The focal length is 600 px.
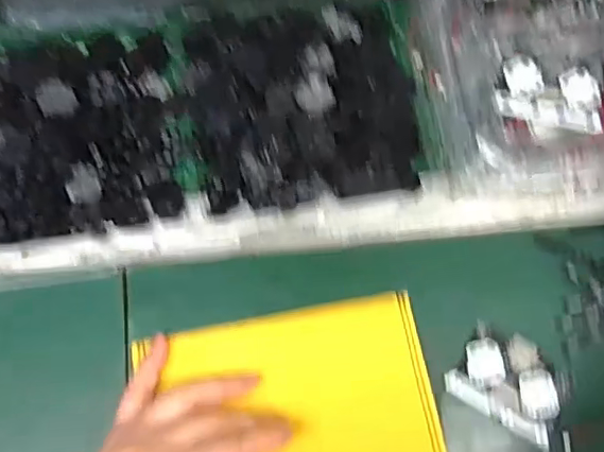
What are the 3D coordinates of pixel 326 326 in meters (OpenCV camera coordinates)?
(0.015, 0.062, 0.368)

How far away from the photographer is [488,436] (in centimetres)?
34.9

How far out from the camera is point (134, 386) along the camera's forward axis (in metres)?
0.336

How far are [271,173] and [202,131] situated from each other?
0.054 m

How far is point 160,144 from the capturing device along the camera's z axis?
0.387 metres

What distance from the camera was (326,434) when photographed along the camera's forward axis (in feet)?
1.144

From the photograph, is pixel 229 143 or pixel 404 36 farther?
pixel 404 36

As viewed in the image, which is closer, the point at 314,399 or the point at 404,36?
the point at 314,399

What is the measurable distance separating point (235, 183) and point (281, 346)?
0.107 meters

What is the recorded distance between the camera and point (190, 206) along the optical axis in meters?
0.384

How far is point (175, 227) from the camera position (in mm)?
383

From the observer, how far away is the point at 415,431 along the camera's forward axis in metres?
0.350

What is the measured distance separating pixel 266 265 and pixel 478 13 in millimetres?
212

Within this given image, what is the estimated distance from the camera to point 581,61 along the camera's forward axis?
0.377 metres

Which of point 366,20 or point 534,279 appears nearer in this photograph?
point 534,279

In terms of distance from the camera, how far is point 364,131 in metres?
0.395

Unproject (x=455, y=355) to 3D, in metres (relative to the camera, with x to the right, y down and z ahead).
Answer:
(0.094, 0.080, 0.365)

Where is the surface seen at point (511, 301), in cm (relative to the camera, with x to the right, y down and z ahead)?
(13.1, 4.8, 37.5)

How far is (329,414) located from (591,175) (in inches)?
8.38

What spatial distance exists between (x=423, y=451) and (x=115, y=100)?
0.288 m

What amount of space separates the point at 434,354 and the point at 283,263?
0.358 ft
